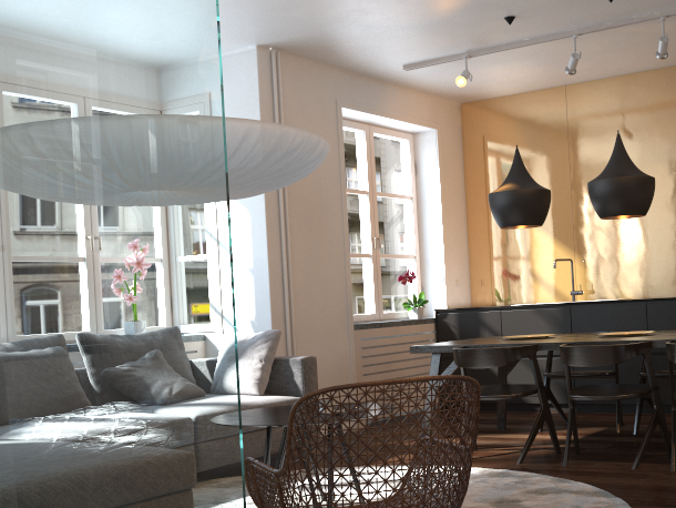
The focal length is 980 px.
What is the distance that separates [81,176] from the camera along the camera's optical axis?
2.64m

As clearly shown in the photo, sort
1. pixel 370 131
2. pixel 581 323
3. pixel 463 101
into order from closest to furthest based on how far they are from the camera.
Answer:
pixel 581 323 → pixel 370 131 → pixel 463 101

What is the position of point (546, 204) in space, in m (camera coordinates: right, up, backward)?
(1.35, 0.32, -6.27)

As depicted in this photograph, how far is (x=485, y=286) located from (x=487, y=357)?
348 centimetres

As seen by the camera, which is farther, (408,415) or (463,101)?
(463,101)

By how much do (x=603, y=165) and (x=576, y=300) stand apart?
46.5 inches

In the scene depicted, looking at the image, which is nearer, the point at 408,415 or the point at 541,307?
the point at 408,415

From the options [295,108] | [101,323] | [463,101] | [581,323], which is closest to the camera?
[101,323]

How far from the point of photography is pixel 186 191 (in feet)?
7.91

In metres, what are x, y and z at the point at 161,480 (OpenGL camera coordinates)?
(-0.44, -0.57, -2.46)

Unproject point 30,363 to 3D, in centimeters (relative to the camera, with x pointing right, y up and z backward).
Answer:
(-84, -30, -276)

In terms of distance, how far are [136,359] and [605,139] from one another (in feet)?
21.6

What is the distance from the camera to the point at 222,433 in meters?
2.34

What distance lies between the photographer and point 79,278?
2643mm

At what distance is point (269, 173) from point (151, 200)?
146cm

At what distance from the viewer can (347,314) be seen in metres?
7.51

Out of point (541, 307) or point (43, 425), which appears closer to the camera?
point (43, 425)

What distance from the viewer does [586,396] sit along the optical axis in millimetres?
5255

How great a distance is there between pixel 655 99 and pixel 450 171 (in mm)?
1917

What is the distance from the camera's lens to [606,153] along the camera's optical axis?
327 inches

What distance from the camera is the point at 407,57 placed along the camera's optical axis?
739cm

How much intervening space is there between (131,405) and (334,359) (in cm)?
486

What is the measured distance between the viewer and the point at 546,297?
8.62 meters
